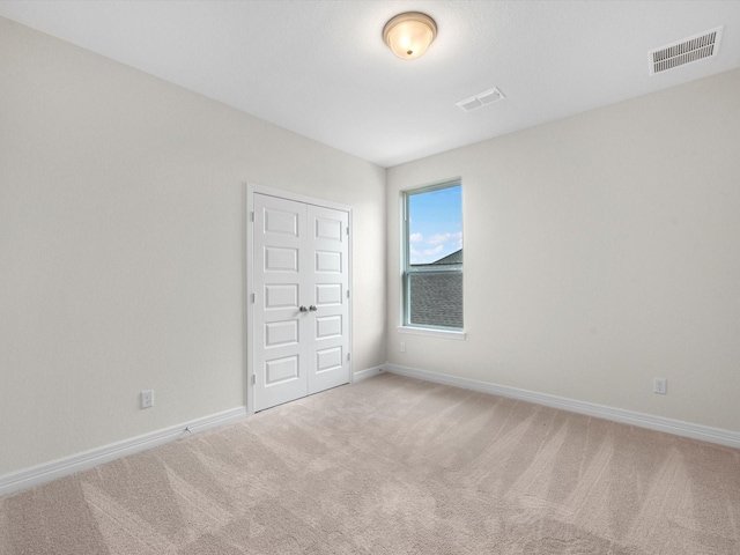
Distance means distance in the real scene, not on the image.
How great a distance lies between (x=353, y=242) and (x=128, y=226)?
92.7 inches

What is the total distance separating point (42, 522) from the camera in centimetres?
179

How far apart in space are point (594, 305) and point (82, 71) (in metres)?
4.43

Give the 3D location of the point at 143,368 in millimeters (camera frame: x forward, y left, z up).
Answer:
(2584, 1693, -680)

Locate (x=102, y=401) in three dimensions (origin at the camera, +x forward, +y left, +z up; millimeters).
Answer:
(2396, 1860, -864)

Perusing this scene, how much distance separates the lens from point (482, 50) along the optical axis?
2.36 m

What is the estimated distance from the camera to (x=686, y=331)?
275cm

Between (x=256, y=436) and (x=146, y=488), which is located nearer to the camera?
(x=146, y=488)

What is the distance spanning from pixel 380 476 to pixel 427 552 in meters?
0.64

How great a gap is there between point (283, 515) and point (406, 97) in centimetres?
312

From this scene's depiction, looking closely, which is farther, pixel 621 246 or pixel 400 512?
pixel 621 246

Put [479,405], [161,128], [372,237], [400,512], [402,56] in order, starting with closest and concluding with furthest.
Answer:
[400,512], [402,56], [161,128], [479,405], [372,237]

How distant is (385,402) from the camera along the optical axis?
11.6ft

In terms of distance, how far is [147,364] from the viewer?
260 centimetres

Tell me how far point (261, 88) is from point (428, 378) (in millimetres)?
3562

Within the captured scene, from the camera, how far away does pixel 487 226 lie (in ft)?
12.7

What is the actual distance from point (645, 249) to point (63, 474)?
4.61 m

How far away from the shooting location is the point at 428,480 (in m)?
2.15

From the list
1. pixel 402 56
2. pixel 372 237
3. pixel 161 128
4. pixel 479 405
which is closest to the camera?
pixel 402 56

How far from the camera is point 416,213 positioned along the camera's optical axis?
4625 millimetres

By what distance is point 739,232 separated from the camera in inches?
100

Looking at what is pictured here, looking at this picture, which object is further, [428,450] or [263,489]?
[428,450]

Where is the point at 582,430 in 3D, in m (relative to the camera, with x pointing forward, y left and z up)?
(2.85, -1.75, -1.27)
